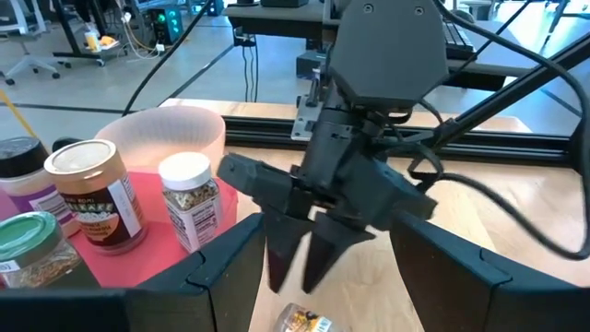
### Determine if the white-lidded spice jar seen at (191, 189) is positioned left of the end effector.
yes

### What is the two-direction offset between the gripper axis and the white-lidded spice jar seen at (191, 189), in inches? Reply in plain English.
To center the white-lidded spice jar seen at (191, 189) on the tool axis, the gripper moves 4.1 inches to the left and 2.0 inches down.

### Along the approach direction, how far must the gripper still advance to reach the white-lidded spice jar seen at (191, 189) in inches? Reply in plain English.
The approach depth from the fingertips to the white-lidded spice jar seen at (191, 189) is about 5.7 inches.

